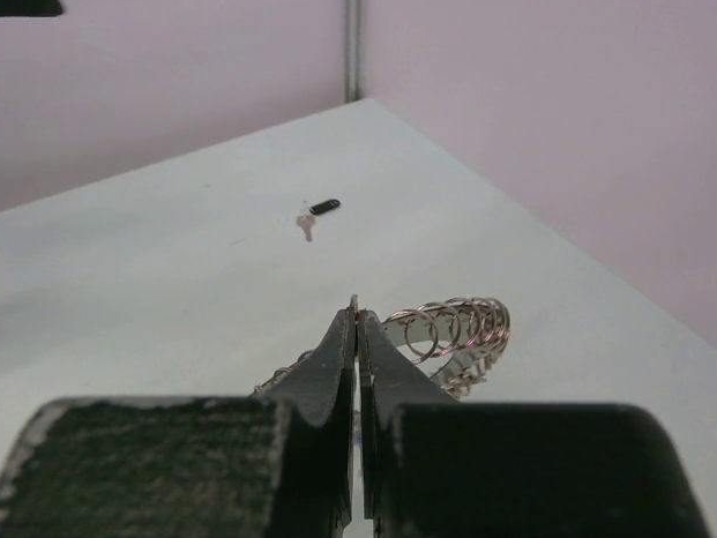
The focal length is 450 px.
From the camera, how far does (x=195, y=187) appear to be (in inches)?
27.27

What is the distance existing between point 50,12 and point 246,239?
1.319 feet

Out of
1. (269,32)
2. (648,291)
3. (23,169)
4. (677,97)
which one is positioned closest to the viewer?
(677,97)

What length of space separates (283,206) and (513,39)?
379 millimetres

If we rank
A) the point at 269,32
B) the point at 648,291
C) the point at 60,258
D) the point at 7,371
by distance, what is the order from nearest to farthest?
1. the point at 7,371
2. the point at 648,291
3. the point at 60,258
4. the point at 269,32

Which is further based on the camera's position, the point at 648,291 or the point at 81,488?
the point at 648,291

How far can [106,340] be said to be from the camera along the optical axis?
1.653 ft

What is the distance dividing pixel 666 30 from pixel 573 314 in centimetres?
30.6

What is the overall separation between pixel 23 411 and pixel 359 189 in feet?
1.620

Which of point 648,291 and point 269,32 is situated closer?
point 648,291

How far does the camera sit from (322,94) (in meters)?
0.884

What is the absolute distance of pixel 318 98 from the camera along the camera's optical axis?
88.7 cm

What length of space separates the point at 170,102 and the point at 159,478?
2.667 ft

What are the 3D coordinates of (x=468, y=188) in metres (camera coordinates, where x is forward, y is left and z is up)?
(0.701, -0.170, 0.125)

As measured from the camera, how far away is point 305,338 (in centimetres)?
51.1

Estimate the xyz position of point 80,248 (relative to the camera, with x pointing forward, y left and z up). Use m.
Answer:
(0.600, 0.372, 0.027)

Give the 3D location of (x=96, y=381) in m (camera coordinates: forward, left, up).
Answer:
(0.469, 0.274, -0.118)

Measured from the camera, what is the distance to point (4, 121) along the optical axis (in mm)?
625

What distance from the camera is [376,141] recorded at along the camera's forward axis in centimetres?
78.9

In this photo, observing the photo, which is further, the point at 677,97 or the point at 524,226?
the point at 524,226

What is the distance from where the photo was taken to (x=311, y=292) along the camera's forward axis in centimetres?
55.7

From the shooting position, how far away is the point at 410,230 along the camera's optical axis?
637 millimetres

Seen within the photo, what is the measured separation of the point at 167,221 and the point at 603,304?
59.0 centimetres
